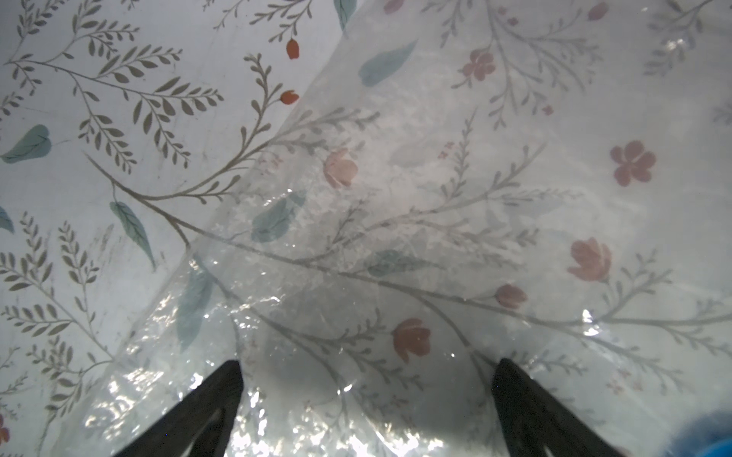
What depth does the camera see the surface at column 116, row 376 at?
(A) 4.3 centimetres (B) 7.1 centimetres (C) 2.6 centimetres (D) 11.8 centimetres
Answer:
D
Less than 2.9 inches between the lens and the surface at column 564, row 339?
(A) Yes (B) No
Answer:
B
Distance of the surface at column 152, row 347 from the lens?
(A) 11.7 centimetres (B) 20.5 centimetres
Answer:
A
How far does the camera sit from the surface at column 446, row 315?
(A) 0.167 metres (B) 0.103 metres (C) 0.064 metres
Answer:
B
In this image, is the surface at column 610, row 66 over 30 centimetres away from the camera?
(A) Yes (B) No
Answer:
B
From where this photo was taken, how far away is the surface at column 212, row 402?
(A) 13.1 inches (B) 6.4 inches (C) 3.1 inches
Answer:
C
